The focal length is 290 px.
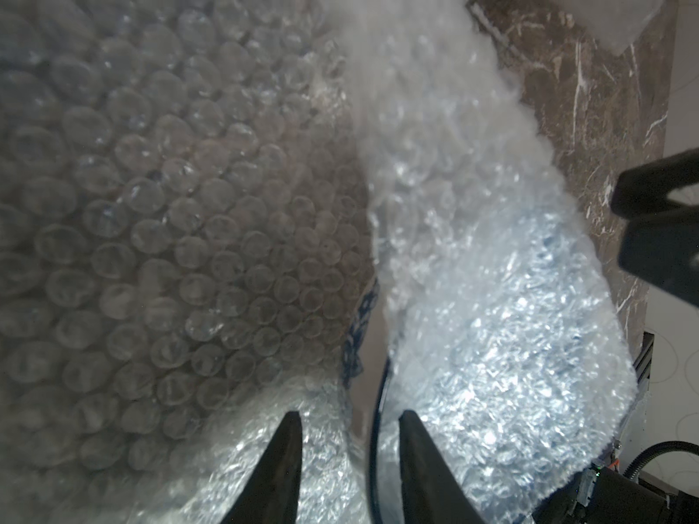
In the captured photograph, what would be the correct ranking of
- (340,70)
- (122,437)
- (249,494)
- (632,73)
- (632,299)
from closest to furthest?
(249,494), (122,437), (340,70), (632,73), (632,299)

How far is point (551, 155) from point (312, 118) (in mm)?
195

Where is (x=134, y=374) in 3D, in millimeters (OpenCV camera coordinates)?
(-62, 31, 85)

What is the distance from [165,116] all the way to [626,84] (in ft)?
1.310

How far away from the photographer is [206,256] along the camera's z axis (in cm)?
9.3

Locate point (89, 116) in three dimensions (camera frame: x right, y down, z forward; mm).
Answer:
(-65, -34, 74)

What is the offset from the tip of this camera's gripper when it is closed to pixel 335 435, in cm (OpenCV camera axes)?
(-0.6, 2.2, 3.5)

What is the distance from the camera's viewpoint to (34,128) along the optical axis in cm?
6.8

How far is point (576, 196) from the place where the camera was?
0.249m

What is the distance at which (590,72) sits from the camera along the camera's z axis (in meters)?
0.236

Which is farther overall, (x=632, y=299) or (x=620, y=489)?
(x=632, y=299)

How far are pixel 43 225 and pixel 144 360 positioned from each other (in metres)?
0.041

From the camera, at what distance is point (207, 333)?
0.312ft

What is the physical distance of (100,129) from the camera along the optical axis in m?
0.075

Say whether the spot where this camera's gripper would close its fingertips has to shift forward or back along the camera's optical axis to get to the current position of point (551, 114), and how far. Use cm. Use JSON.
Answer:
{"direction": "forward", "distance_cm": 11.2}

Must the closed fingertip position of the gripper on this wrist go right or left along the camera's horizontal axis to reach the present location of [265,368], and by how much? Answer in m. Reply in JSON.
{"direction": "left", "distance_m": 0.031}

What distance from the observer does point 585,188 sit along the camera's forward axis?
10.15 inches

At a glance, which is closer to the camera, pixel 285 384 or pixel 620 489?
pixel 285 384

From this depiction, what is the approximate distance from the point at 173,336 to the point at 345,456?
0.305ft

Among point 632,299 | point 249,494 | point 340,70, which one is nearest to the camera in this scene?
point 249,494

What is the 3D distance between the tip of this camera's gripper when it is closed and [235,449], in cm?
4.4

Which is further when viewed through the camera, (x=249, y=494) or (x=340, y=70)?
(x=340, y=70)

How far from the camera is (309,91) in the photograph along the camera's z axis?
10.5cm

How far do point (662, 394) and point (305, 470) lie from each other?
0.700 meters

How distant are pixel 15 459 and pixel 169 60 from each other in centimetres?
10.5

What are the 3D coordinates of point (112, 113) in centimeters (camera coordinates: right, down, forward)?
(-6.2, -3.6, 7.6)

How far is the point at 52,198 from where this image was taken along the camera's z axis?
72 millimetres
